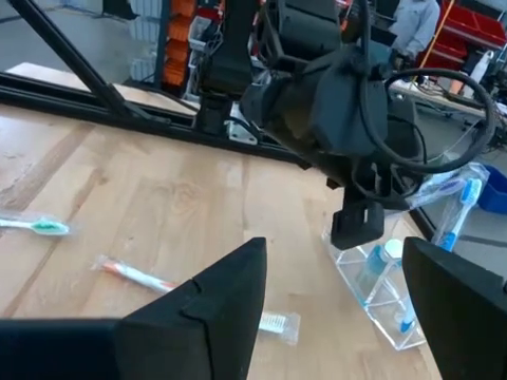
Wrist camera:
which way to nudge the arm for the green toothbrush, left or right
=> left
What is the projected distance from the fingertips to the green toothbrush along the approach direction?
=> 20.4 cm
